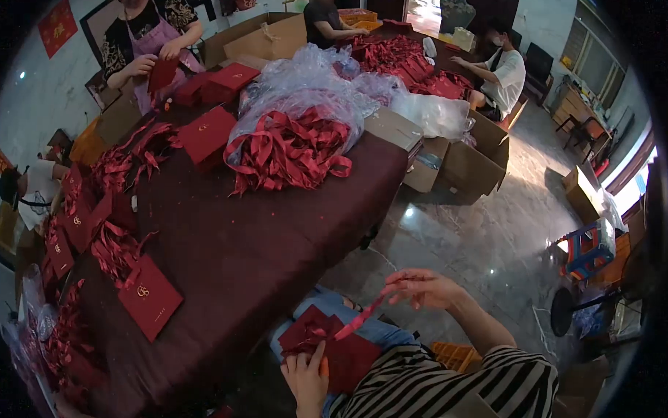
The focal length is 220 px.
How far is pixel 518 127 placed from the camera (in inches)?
67.34

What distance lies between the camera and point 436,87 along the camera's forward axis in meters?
0.93

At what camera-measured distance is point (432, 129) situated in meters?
0.85

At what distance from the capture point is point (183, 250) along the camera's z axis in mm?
388

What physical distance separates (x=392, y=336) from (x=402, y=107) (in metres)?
0.85

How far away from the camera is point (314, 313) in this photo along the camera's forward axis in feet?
1.74

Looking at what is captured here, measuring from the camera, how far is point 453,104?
0.74m

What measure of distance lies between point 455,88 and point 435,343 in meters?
1.41

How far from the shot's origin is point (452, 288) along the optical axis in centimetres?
35.6

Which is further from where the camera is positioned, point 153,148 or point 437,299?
point 153,148

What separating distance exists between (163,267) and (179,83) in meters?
0.82

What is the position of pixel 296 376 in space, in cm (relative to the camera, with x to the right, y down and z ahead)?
(-6.9, 32.7, 34.3)

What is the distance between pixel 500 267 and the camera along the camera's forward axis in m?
1.13

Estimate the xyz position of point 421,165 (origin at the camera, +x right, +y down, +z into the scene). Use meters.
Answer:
(0.349, -0.174, 0.833)

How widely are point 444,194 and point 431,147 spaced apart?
0.57 m

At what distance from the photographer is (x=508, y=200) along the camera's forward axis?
1375 millimetres

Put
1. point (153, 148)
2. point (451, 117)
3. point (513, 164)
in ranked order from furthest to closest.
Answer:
point (513, 164), point (451, 117), point (153, 148)

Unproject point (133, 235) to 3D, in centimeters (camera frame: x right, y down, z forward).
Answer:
(-48.3, 6.1, 37.5)

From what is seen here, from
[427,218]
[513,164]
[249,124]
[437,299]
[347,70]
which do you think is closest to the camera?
[437,299]

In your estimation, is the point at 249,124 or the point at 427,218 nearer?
the point at 249,124

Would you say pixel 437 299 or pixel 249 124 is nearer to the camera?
pixel 437 299

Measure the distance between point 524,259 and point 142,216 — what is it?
2.08 metres

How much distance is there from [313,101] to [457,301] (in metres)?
0.51
